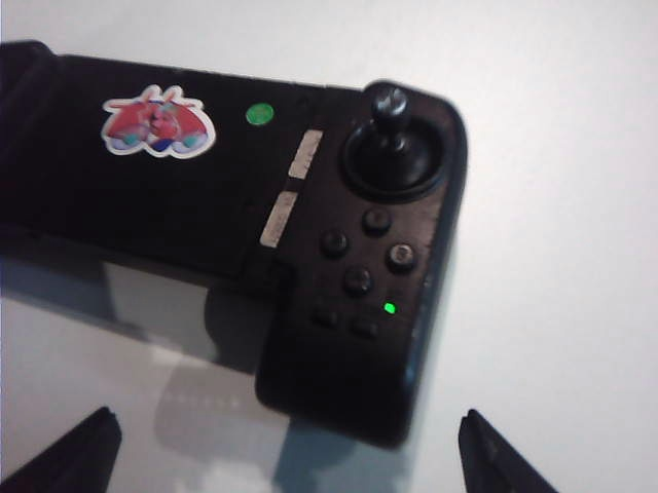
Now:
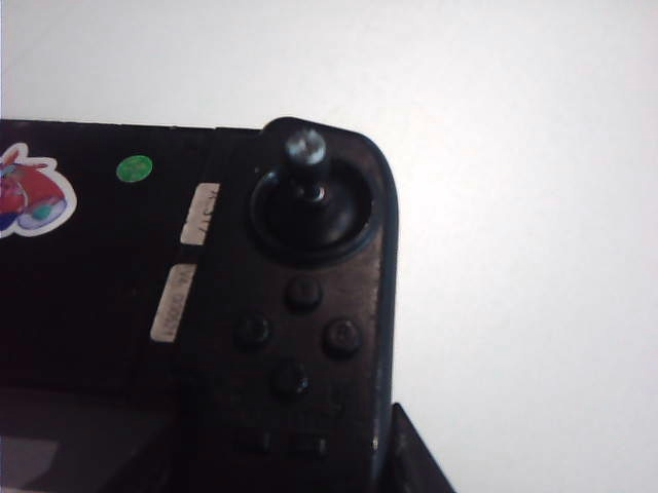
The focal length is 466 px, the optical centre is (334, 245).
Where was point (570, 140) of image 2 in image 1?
[565, 45]
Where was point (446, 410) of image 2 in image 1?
[468, 274]
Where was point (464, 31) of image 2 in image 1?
out of view
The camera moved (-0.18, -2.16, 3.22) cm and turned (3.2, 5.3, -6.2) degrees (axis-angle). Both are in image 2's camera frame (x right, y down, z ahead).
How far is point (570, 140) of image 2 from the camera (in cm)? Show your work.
In image 1: (565, 45)
Lens distortion: small
Without the rotation = (565, 45) rotated by (-3.2, -5.3, 6.2) degrees = (527, 105)
Disparity in x = 527 - 570 = -43 px
Pixels from centre = 527 - 334 = 193 px
Depth = (focal length * move right - pixels from centre * move ahead) / disparity = (466 * (-0.18) - 193 * 3.22) / (-43) = (-83.88 - 621.46) / (-43) = -705.34 / (-43) = 16.4 cm
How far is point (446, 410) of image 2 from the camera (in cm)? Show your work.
In image 1: (468, 274)
Lens distortion: small
Without the rotation = (468, 274) rotated by (-3.2, -5.3, 6.2) degrees = (418, 311)
Disparity in y = 311 - 410 = -99 px
Pixels from centre = 311 - 245 = 66 px
Depth = (focal length * move down - pixels from centre * move ahead) / disparity = (466 * (-2.16) - 66 * 3.22) / (-99) = (-1006.56 - 212.52) / (-99) = -1219.08 / (-99) = 12.3 cm
